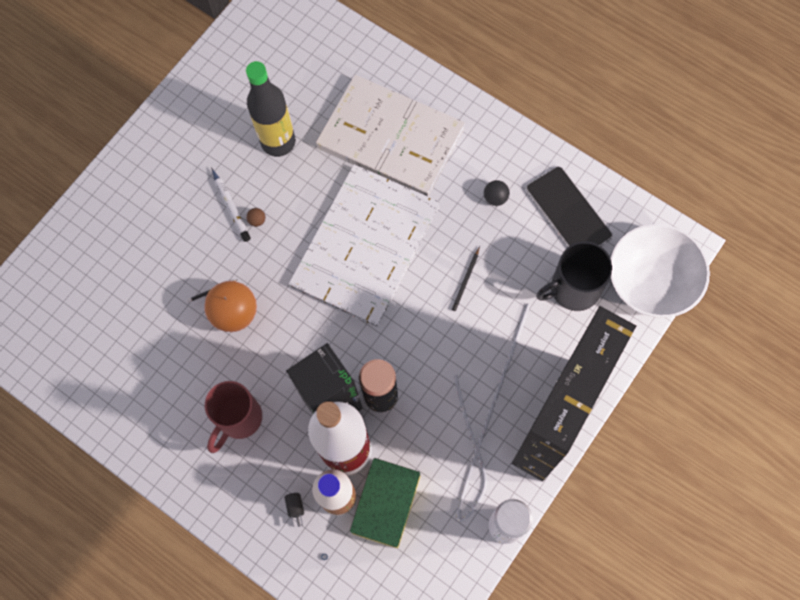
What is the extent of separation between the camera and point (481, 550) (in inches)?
58.32

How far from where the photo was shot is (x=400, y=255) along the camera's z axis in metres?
1.605

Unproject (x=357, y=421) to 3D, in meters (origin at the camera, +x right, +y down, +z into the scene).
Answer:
(-0.057, 0.162, 1.338)

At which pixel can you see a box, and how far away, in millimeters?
(323, 380), 1363 millimeters

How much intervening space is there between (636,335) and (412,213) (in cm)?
40.5

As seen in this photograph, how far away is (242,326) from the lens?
154.8 centimetres

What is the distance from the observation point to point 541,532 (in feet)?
7.661

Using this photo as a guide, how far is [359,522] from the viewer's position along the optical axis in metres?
1.466

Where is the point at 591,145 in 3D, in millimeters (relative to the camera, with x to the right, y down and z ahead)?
(501, -405, 2625)

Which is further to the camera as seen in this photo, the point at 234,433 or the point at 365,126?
the point at 365,126

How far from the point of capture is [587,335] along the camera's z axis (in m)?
1.275

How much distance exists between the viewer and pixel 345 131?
5.466ft

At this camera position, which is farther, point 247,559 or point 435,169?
point 435,169

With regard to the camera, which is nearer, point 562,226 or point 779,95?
point 562,226

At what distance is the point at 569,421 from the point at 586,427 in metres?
0.301

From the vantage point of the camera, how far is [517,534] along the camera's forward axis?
4.450ft

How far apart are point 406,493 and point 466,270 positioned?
1.219 feet

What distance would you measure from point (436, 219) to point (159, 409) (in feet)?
1.753
